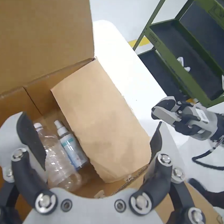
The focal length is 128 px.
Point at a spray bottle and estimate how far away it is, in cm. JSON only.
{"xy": [70, 148], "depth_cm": 31.7}
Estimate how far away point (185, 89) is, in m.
1.12
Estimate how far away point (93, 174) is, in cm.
33.5
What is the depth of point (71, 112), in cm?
26.4
